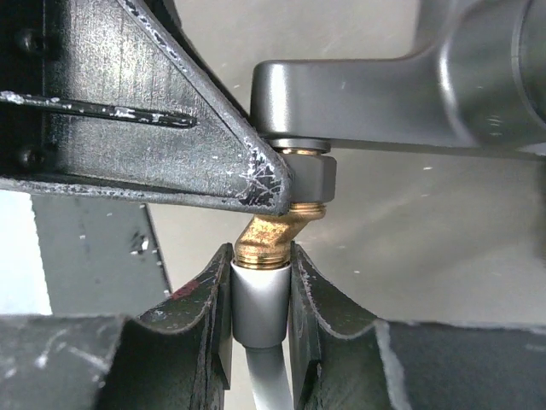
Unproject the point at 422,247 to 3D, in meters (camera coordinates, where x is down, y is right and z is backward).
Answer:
(0.022, 0.084, -0.187)

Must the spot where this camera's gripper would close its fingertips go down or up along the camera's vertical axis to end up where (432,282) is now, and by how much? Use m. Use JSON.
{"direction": "down", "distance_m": 0.021}

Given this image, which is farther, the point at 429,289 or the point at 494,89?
the point at 429,289

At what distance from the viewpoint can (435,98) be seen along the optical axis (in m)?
0.10

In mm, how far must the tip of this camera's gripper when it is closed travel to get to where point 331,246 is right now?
69

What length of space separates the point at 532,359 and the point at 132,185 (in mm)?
91

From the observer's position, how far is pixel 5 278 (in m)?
0.30

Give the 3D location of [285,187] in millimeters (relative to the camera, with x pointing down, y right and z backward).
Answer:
(-6, 3, -94)

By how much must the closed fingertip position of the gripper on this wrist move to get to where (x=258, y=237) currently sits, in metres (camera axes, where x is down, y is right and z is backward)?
(-0.011, -0.001, 0.040)

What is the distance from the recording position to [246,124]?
9.2cm

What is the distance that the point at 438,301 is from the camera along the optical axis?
7.16 inches

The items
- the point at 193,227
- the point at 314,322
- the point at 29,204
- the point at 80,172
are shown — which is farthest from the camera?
the point at 29,204

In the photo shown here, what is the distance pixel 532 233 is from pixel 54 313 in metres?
0.34

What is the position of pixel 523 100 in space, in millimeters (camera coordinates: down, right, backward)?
(-29, 68, -90)

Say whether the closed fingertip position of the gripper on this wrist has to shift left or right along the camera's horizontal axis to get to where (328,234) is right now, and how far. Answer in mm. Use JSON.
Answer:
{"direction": "right", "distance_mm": 38}

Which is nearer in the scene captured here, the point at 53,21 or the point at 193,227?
the point at 53,21

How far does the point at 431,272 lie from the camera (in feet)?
0.60

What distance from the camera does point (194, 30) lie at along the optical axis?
10.29 inches

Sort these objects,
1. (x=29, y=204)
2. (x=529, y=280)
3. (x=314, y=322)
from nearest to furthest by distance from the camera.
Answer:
(x=314, y=322) → (x=529, y=280) → (x=29, y=204)

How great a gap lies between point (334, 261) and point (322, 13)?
0.17 meters

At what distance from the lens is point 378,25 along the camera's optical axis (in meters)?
0.21

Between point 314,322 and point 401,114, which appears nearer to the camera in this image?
point 314,322

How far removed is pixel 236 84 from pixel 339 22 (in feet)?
0.27

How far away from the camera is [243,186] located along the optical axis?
0.306 feet

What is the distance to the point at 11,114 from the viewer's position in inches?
3.37

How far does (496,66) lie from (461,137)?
0.073ft

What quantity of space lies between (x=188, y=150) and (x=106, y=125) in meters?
0.02
